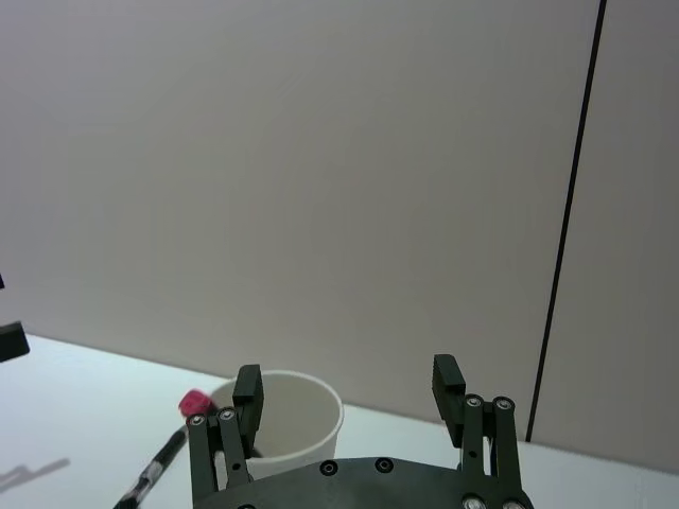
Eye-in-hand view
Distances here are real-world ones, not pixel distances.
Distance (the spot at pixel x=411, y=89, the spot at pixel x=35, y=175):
45.1 cm
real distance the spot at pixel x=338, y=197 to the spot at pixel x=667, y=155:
25.1 cm
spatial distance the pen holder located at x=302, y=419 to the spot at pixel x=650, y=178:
30.4 cm
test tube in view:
NO
